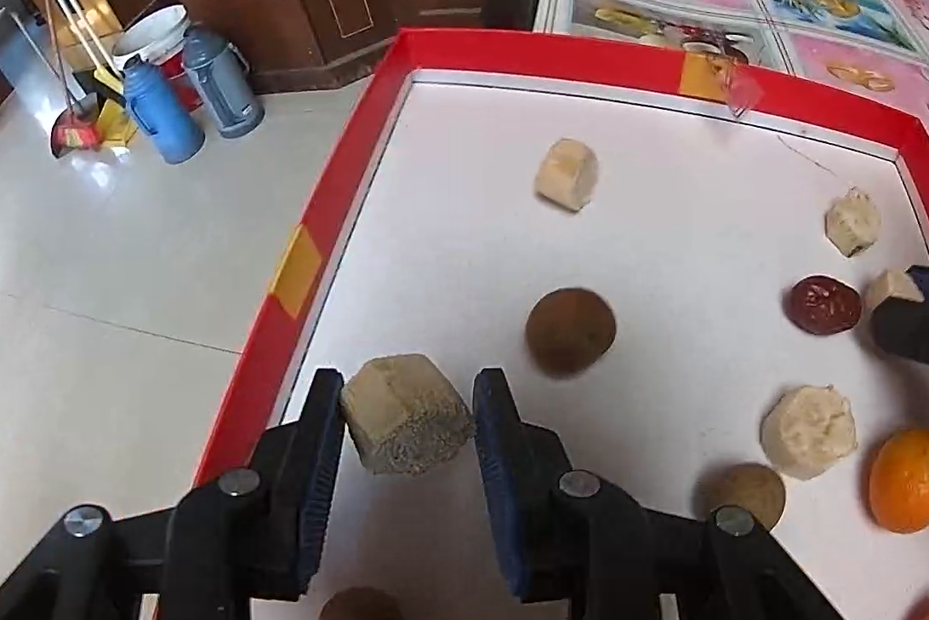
**Question:** What width must the gripper clear to close on the beige chunk at pixel (x=407, y=426)? No need to be exact.
**Answer:** about 1 inch

**Question:** What's the camera's distance to the red-rimmed white tray at pixel (x=327, y=238)? No need to be exact.
**Answer:** about 7 inches

